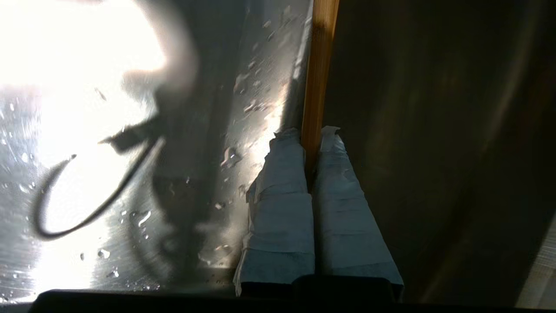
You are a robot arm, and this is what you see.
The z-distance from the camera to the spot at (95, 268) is 23 cm.
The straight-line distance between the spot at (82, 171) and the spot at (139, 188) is 4 cm.
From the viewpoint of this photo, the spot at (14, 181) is 20 cm away.
